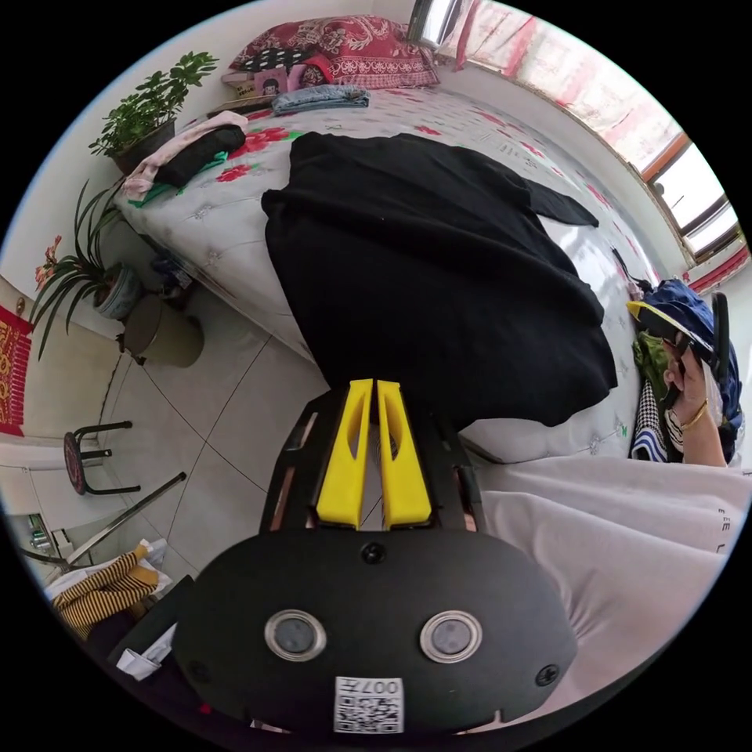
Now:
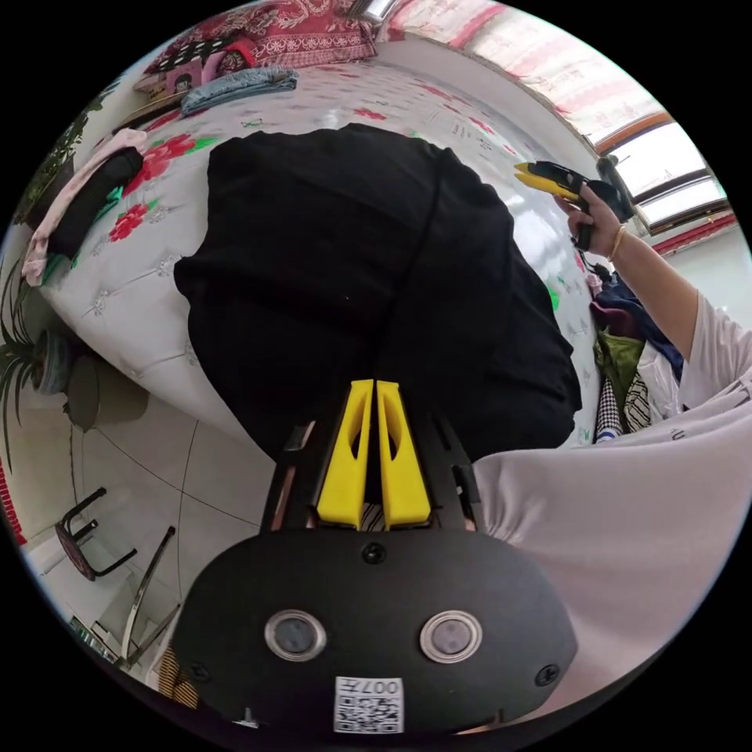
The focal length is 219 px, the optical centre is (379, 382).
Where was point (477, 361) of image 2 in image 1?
[496, 288]
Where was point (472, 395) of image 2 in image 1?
[490, 312]
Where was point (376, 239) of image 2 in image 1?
[418, 199]
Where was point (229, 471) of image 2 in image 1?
[256, 432]
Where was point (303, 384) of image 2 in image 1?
[344, 262]
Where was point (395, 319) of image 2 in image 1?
[424, 241]
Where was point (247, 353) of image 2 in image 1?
[310, 239]
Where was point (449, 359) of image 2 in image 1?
[468, 277]
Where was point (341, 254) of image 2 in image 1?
[391, 202]
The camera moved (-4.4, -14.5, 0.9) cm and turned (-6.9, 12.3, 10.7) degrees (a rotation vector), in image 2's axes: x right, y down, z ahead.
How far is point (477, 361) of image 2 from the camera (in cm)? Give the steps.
Match in image 1: (496, 288)
Lens distortion: too large to triangulate
Estimated depth ≈ 23.9 cm
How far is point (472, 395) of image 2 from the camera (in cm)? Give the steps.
Match in image 1: (490, 312)
Lens distortion: too large to triangulate
Estimated depth ≈ 23.4 cm
